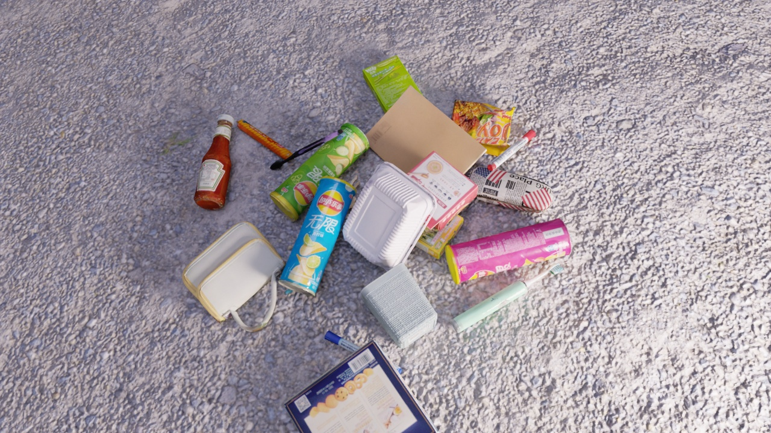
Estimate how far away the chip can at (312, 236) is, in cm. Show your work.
Opposite edges: (340, 179), (295, 291)
Actual span across the view ≈ 21.7 cm
Span in pixels = √((340 - 295)² + (291 - 179)²) = 121 px
Focal length ≈ 550 px
Distance = focal length × actual span / span in pixels = 550 × 21.7 / 121 = 98.6 cm
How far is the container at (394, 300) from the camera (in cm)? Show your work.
Opposite edges: (380, 276), (421, 337)
Actual span across the view ≈ 12.6 cm
Span in pixels = √((421 - 380)² + (337 - 276)²) = 73 px
Distance = focal length × actual span / span in pixels = 550 × 12.6 / 73 = 94.9 cm
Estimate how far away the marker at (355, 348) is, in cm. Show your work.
Opposite edges: (325, 334), (403, 372)
Actual span across the view ≈ 14.9 cm
Span in pixels = √((403 - 325)² + (372 - 334)²) = 87 px
Distance = focal length × actual span / span in pixels = 550 × 14.9 / 87 = 94.2 cm
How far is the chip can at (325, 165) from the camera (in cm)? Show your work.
Opposite edges: (280, 210), (360, 130)
Actual span across the view ≈ 22.2 cm
Span in pixels = √((360 - 280)² + (210 - 130)²) = 113 px
Distance = focal length × actual span / span in pixels = 550 × 22.2 / 113 = 108.1 cm
